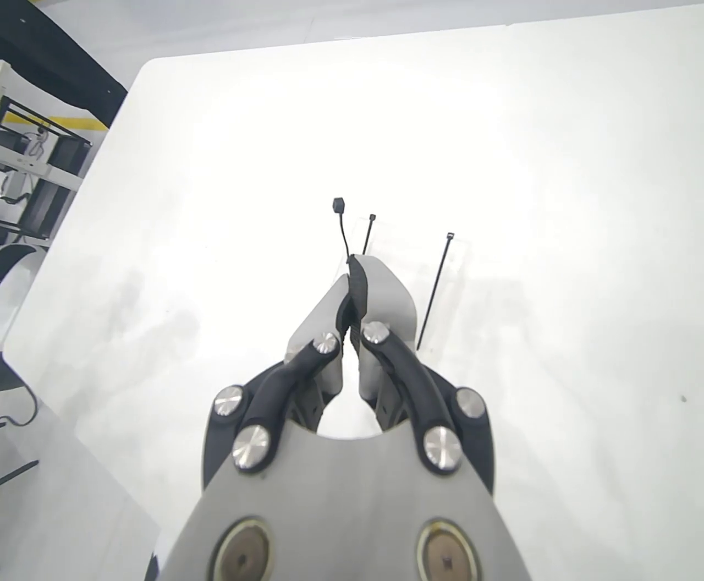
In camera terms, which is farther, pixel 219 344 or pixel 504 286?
pixel 219 344

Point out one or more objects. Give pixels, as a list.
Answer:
- zip tie (342, 232)

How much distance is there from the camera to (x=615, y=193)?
18.2 centimetres

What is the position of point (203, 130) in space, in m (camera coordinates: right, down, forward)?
(-0.224, -0.217, 0.356)

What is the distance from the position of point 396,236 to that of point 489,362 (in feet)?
0.42

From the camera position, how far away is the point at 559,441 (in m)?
0.17

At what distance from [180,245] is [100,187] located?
24.8cm

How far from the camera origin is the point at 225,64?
0.37 meters

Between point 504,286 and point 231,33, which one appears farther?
point 231,33

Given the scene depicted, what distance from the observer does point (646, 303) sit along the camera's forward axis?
0.541 feet

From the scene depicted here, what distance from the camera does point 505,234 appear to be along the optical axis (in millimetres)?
204

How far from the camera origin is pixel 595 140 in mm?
192

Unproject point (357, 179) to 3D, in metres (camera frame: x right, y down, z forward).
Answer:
(0.002, -0.103, 0.257)

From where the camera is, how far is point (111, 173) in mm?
411

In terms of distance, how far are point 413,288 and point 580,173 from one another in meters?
0.15

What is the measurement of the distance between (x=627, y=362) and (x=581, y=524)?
10.7 cm

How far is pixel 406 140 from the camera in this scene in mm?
247

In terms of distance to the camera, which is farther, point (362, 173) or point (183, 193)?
point (183, 193)
